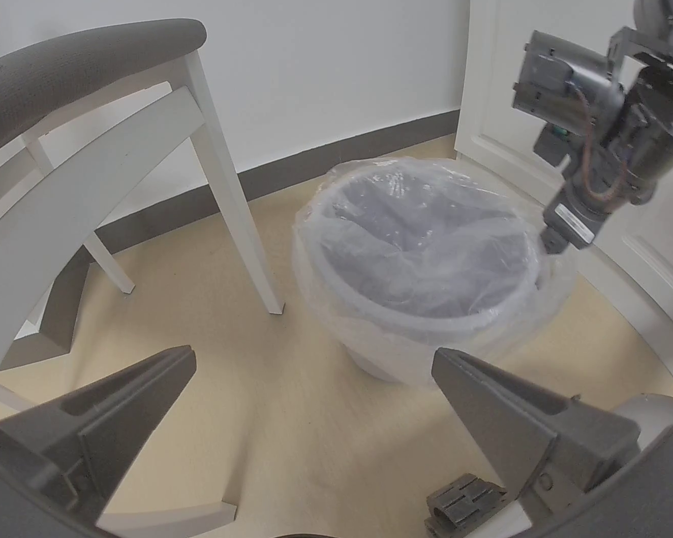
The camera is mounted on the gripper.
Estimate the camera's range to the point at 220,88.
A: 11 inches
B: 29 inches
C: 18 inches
C

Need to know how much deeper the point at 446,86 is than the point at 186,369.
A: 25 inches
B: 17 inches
A

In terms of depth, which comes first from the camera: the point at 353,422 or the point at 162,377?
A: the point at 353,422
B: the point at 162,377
B

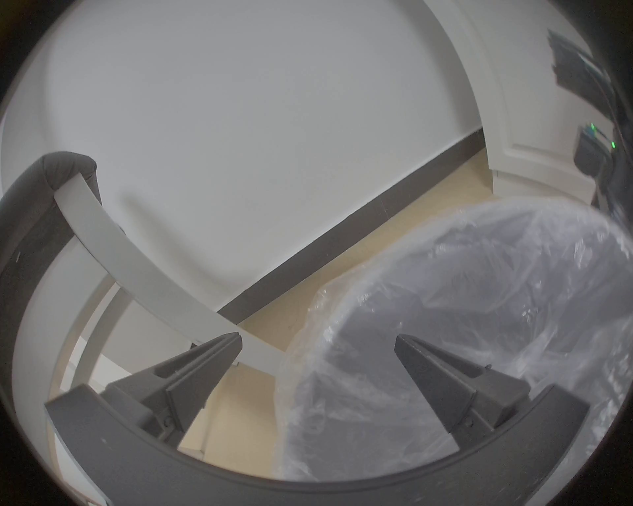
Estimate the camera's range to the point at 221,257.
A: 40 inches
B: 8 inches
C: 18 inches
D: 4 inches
C

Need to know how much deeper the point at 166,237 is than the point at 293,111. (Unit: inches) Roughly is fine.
2 inches

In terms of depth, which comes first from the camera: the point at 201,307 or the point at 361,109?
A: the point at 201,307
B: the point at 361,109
A

